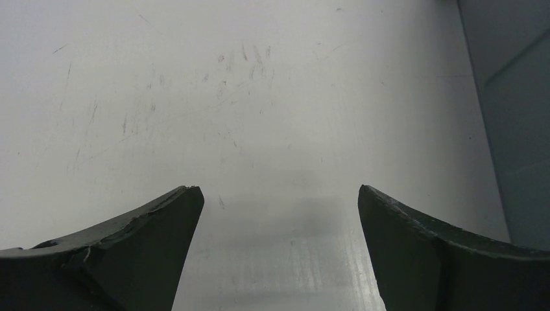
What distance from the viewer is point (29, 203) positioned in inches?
7.49

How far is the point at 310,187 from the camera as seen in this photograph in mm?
193

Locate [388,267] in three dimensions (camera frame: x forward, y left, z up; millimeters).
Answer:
(108, -42, -42)

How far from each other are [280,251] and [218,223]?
0.04 metres

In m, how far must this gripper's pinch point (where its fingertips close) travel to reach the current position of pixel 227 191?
0.06

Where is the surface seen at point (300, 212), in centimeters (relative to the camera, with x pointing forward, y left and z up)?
(18.8, -1.4, -3.7)

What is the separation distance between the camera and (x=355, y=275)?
0.581 ft

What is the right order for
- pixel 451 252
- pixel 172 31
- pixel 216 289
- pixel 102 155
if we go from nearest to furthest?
pixel 451 252
pixel 216 289
pixel 102 155
pixel 172 31

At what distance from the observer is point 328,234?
18.4 centimetres

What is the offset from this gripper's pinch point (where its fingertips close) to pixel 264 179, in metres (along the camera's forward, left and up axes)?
(0.046, 0.009, 0.004)

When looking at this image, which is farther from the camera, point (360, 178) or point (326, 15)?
point (326, 15)

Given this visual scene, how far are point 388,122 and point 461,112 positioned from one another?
0.06 m

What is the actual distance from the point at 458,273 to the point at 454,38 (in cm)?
23.4

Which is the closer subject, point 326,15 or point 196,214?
point 196,214

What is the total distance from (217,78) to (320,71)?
80 millimetres

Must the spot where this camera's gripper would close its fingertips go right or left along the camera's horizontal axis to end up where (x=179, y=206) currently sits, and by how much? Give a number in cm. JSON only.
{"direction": "left", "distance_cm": 4.3}

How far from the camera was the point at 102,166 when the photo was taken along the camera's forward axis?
0.20 metres

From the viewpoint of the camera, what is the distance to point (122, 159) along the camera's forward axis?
199mm

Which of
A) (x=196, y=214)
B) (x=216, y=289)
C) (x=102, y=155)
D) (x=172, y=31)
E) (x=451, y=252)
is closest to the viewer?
(x=451, y=252)

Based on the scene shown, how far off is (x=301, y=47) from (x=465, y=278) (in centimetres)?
20.5

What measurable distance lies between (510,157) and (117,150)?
26.9cm

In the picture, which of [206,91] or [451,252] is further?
[206,91]

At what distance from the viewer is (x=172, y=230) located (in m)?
0.12

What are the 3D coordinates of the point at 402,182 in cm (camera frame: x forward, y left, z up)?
(19.4, -8.5, -1.7)

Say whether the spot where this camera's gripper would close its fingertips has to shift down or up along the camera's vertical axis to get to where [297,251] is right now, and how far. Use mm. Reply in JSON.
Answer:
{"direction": "down", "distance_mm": 42}

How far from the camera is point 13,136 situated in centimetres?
20.5

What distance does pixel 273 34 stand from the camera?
23.3cm
